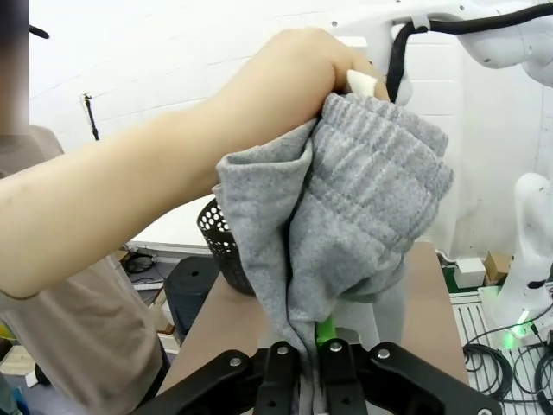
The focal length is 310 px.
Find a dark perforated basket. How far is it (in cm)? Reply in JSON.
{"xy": [216, 238], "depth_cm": 63.4}
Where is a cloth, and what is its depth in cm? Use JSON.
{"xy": [87, 328], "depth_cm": 45.9}
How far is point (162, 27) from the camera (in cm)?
146.6
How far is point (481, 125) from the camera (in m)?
1.354
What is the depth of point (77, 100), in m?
1.783
